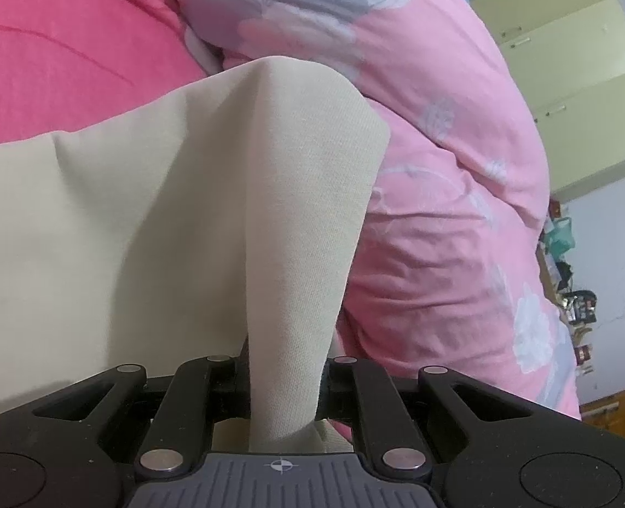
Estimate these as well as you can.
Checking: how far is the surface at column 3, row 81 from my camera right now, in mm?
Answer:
198 millimetres
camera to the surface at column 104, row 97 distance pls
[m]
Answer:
0.275 metres
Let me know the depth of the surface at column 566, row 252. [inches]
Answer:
72.0 inches
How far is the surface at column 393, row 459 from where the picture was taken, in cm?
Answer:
6.0 centimetres
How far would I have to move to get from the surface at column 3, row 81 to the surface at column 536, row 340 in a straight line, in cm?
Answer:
56.7 centimetres
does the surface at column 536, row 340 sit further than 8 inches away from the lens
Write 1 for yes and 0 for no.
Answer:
1
